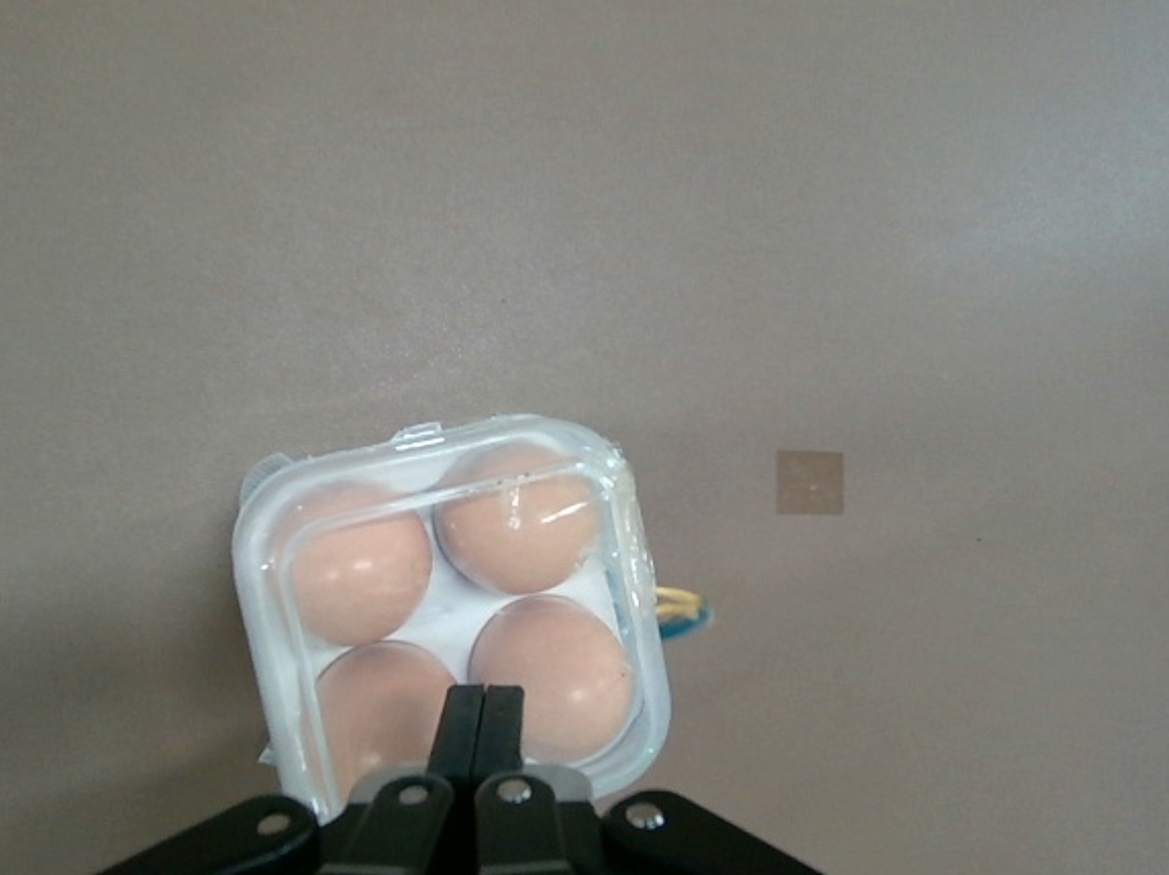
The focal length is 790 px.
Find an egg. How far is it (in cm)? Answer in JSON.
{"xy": [543, 643], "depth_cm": 20.6}
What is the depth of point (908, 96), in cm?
32.1
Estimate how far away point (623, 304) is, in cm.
27.5
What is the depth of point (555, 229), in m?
0.268
